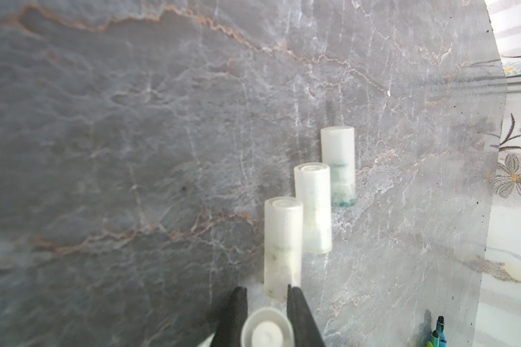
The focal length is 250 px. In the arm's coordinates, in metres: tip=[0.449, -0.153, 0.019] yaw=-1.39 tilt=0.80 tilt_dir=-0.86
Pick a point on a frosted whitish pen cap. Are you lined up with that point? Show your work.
Frosted whitish pen cap: at (267, 331)
Where the gripper would land if lowered vertically: (248, 288)
Offset right in the picture: about -0.015 m (measured parallel to the ground, though from here the point appears right of the landing spot)
Offset up in the picture: about 0.007 m (measured parallel to the ground, though from here the point appears below the landing spot)
Picture right, in the arm's axes = (cos(yaw), sin(yaw)) = (cos(-1.39), sin(-1.39)) = (0.180, -0.984)
Picture up, in the arm's axes = (-sin(yaw), cos(yaw)) = (0.984, 0.180)
Move = offset right * picture right + offset up * picture up = -0.015 * (0.180, -0.984) + 0.007 * (0.984, 0.180) = (0.004, 0.016) m
New position = tip + move = (0.449, -0.153) + (0.004, 0.016) = (0.453, -0.137) m
Length of the move = sqrt(0.004^2 + 0.016^2) = 0.016 m
Lined up (within 0.02 m)? 0.016 < 0.02, so yes
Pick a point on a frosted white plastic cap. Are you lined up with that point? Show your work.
Frosted white plastic cap: at (312, 175)
Where the gripper would land if lowered vertically: (248, 288)
Offset right in the picture: about 0.026 m
Offset up in the picture: about 0.041 m
Picture right, in the arm's axes = (cos(yaw), sin(yaw)) = (cos(-1.39), sin(-1.39)) = (0.180, -0.984)
Picture up, in the arm's axes = (-sin(yaw), cos(yaw)) = (0.984, 0.180)
Move = offset right * picture right + offset up * picture up = 0.026 * (0.180, -0.984) + 0.041 * (0.984, 0.180) = (0.045, -0.018) m
New position = tip + move = (0.449, -0.153) + (0.045, -0.018) = (0.494, -0.171) m
Length of the move = sqrt(0.045^2 + (-0.018)^2) = 0.048 m
Lined up (within 0.02 m)? 0.048 >= 0.02, so no
